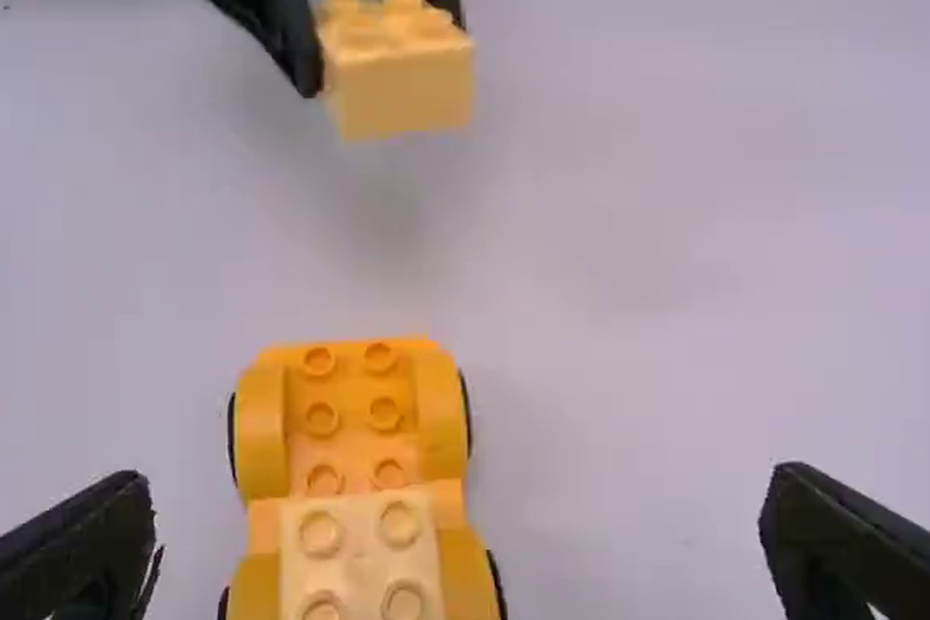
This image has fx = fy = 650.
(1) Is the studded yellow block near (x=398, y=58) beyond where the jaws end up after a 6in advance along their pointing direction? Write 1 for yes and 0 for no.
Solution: 0
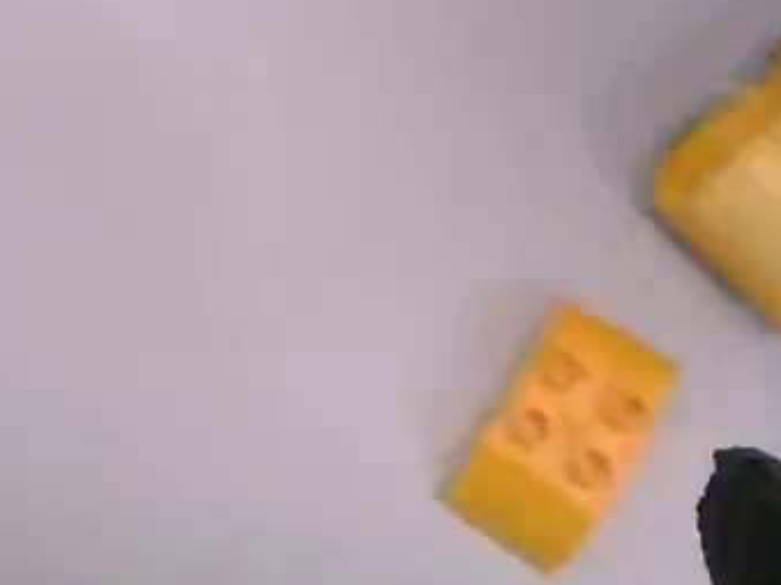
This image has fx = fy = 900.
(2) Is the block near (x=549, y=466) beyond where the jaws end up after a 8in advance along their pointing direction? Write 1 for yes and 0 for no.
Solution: 0
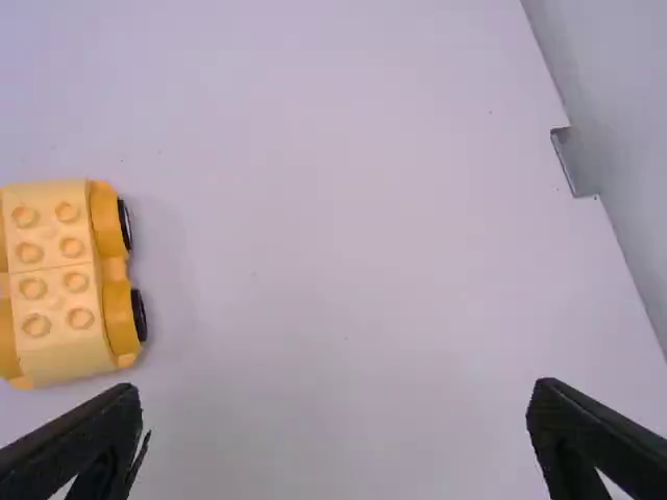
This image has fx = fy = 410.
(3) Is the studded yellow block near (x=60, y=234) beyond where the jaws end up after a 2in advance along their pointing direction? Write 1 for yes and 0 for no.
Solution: 1
